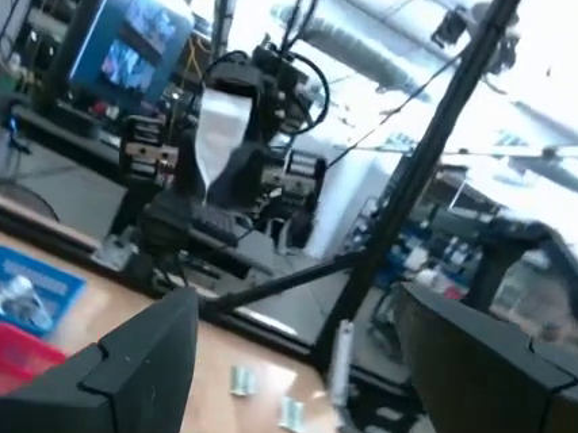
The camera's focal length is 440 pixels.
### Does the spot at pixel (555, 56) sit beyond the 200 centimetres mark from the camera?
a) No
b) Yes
b

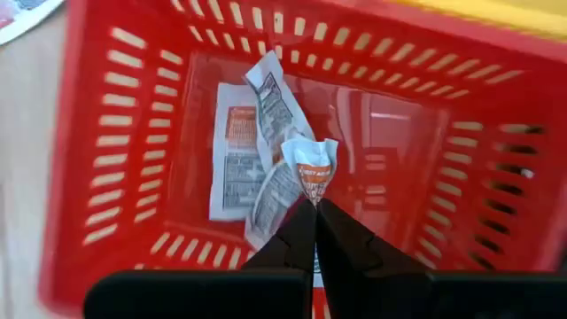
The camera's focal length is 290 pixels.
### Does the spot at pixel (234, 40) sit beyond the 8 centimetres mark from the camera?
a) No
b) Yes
b

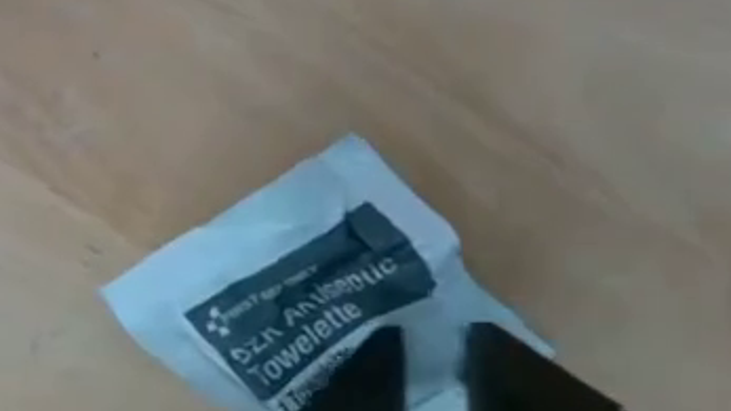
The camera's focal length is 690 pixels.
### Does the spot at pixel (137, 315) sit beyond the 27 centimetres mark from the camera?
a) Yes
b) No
b

